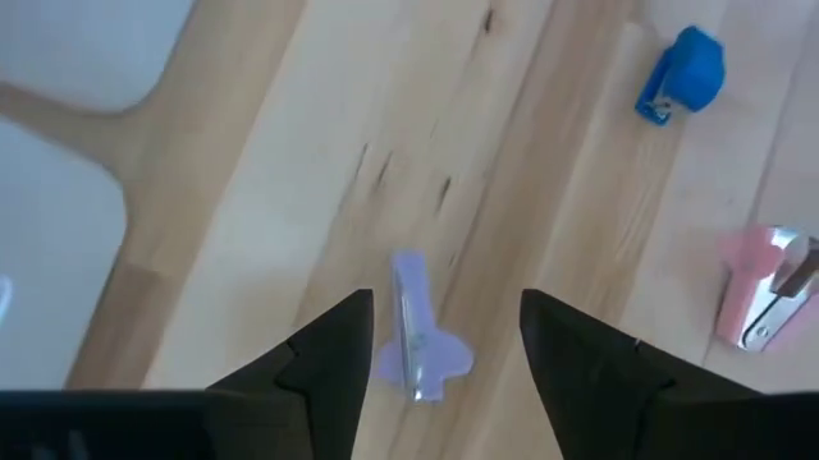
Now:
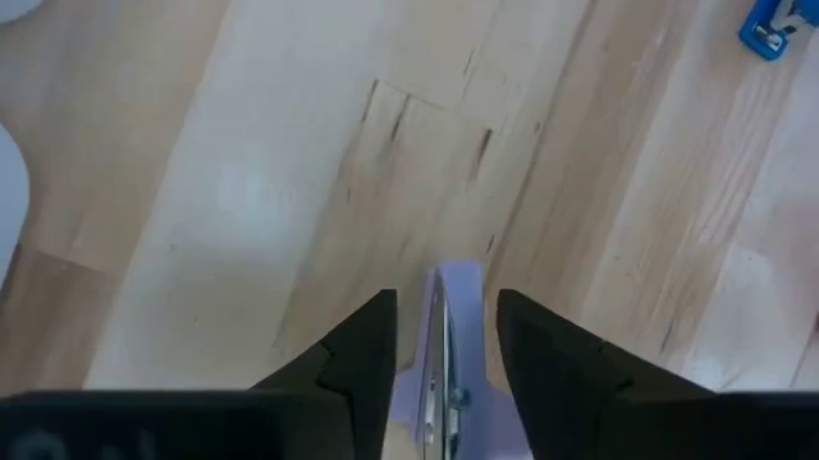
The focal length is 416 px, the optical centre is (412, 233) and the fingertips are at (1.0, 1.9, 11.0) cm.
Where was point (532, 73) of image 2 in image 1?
[481, 136]
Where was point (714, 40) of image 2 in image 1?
[617, 111]
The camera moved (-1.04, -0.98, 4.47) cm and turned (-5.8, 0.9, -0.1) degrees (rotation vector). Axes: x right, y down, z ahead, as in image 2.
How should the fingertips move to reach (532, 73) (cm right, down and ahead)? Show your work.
In image 1: (481, 136)
Lens distortion: small
Without the rotation = (481, 136) rotated by (5.8, -0.9, 0.1) degrees = (476, 91)
Shift in x = 476 - 532 = -56 px
Pixels from centre = 476 - 412 = 64 px
Depth = (focal length × move right - pixels from centre × move ahead) / shift = (416 × (-1.04) - 64 × 4.47) / (-56) = (-432.64 - 286.08) / (-56) = -718.72 / (-56) = 12.8 cm
Right of the camera = (x - centre x) × depth / focal length = (532 - 412) × 12.8 / 416 = 3.7 cm
Down from the camera = (y - centre y) × depth / focal length = (73 - 233) × 12.8 / 416 = -4.9 cm
From the fingertips = (right, down, depth) - fingertips = (3.7, -4.9, 12.8) - (1.0, 1.9, 11.0) = (2.7, -6.8, 1.8) cm
If I closed now, would that point be between the fingertips? no
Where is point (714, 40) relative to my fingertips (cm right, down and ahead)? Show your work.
In image 1: (617, 111)
Lens distortion: small
Without the rotation = (617, 111) rotated by (5.8, -0.9, 0.1) degrees = (616, 65)
Shift in x = 616 - 714 = -98 px
Pixels from centre = 616 - 412 = 204 px
Depth = (focal length × move right - pixels from centre × move ahead) / shift = (416 × (-1.04) - 204 × 4.47) / (-98) = (-432.64 - 911.88) / (-98) = -1344.52 / (-98) = 13.7 cm
Right of the camera ≈ 10.1 cm
Down from the camera ≈ -6.5 cm
From the fingertips = (right, down, depth) - fingertips = (10.1, -6.5, 13.7) - (1.0, 1.9, 11.0) = (9.1, -8.4, 2.7) cm
If I closed now, would that point be between the fingertips? no
